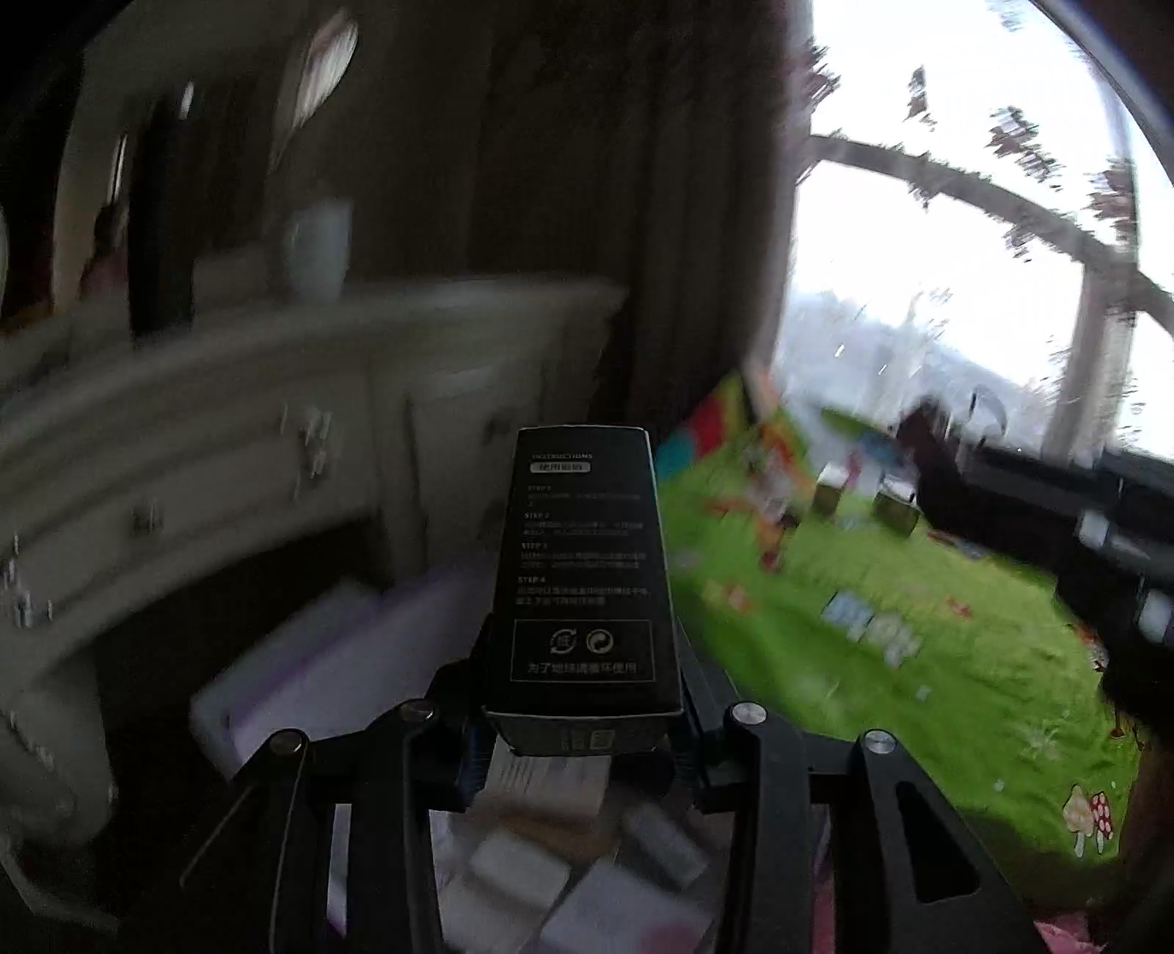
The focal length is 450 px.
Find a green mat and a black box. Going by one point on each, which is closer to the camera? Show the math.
Green mat: at (881, 624), depth: about 32.9 cm
Black box: at (584, 580), depth: about 9.8 cm
Comparison: 9.8 < 32.9
Closer to the camera: black box
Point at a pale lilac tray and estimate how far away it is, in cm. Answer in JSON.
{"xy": [309, 676], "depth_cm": 25.2}
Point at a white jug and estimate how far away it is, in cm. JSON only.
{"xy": [320, 250], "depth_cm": 31.5}
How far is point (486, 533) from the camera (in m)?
0.547
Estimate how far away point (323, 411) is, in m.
0.338
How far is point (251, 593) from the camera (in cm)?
42.5
